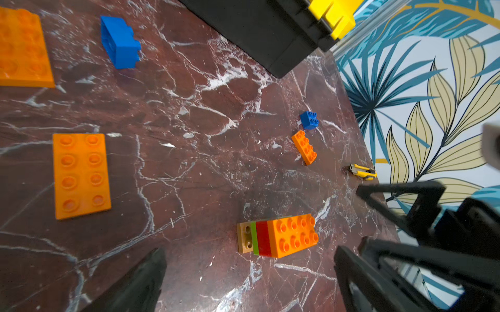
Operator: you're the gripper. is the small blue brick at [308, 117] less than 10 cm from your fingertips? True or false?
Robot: False
